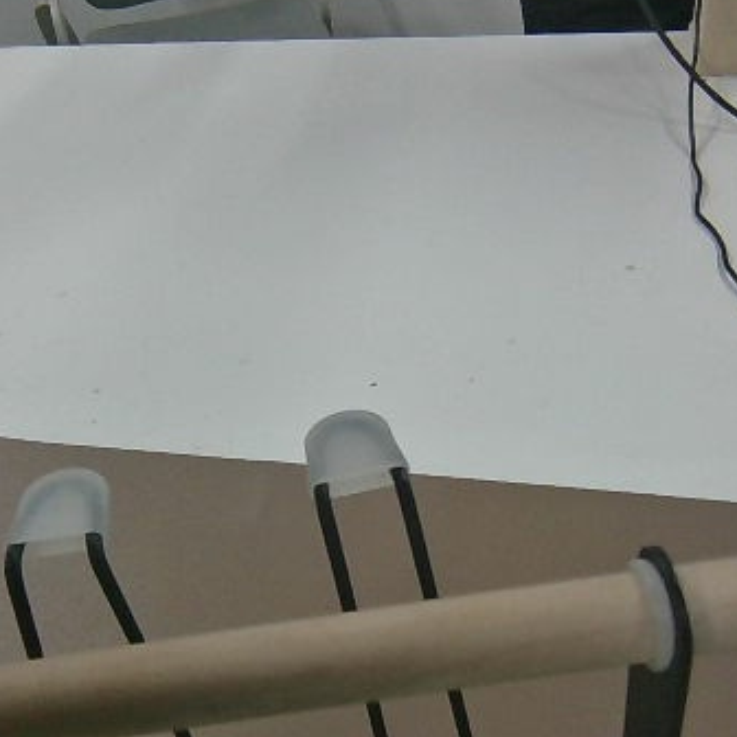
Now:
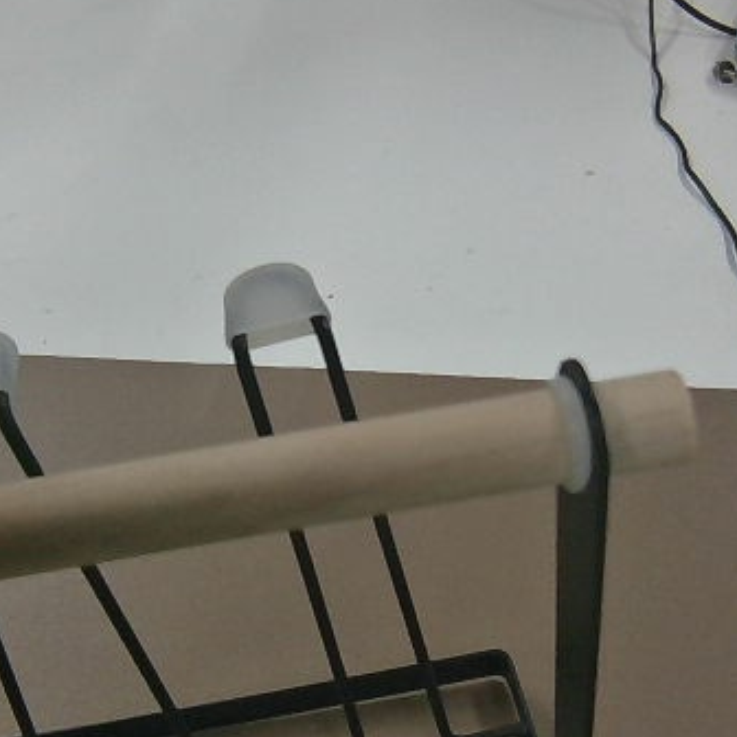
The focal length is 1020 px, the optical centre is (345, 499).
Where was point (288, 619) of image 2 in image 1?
[338, 726]
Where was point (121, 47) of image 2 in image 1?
[173, 131]
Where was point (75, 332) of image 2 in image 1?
[123, 413]
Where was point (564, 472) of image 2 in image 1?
[648, 653]
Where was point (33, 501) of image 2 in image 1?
[144, 669]
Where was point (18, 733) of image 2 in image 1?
out of view
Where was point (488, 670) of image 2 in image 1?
out of view
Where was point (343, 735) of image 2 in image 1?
out of view
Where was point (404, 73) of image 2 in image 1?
[448, 164]
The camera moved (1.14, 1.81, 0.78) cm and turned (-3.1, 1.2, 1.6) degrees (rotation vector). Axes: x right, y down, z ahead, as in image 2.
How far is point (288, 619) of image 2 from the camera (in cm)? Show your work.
In image 1: (338, 726)
Lens distortion: small
Corrected for the turn = (338, 726) rotated by (3.1, -1.2, -1.6) degrees = (322, 669)
Parallax in y = 669 - 619 = 50 px
Pixels from centre = 669 - 499 = 170 px
Depth = (focal length * move down - pixels from centre * move ahead) / parallax = (1020 * 1.81 - 170 * 0.78) / 50 = (1846.2 - 132.6) / 50 = 1713.6 / 50 = 34.3 cm
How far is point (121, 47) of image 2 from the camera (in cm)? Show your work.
In image 1: (173, 131)
Lens distortion: small
Corrected for the turn = (173, 131) rotated by (3.1, -1.2, -1.6) degrees = (136, 71)
Parallax in y = 71 - 47 = 24 px
Pixels from centre = 71 - 499 = -428 px
Depth = (focal length * move down - pixels from centre * move ahead) / parallax = (1020 * 1.81 - (-428) * 0.78) / 24 = (1846.2 - (-333.84)) / 24 = 2180.04 / 24 = 90.8 cm
